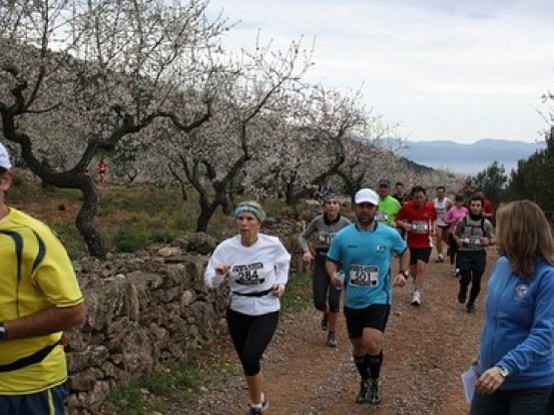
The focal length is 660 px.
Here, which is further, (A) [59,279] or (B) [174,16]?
(B) [174,16]

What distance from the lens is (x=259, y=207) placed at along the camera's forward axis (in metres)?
5.96

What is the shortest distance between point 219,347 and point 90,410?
9.85ft

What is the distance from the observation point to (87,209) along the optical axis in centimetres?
1144

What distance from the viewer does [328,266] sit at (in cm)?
646

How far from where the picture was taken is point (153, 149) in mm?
20616

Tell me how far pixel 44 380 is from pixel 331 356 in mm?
5859

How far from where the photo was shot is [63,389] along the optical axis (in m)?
3.05

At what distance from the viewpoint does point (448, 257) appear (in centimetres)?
1871

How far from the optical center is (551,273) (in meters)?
3.50

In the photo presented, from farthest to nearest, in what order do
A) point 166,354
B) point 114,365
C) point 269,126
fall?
point 269,126 → point 166,354 → point 114,365

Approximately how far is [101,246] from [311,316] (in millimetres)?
3846

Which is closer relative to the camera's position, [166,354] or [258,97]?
[166,354]

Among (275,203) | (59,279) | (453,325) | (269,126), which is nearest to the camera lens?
(59,279)

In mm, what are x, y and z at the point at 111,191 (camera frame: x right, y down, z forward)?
(-7970, -792, 31431)

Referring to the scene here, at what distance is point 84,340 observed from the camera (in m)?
5.63

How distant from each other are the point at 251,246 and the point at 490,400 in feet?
8.98

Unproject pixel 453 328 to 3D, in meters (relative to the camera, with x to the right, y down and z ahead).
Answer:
(2.70, 1.86, 10.10)

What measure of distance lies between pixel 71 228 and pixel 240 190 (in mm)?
10169

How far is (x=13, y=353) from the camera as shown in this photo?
286 centimetres

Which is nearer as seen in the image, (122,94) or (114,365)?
(114,365)

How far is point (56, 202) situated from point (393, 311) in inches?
660

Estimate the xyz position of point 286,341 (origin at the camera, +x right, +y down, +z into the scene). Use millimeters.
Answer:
(137, 1850, 9053)
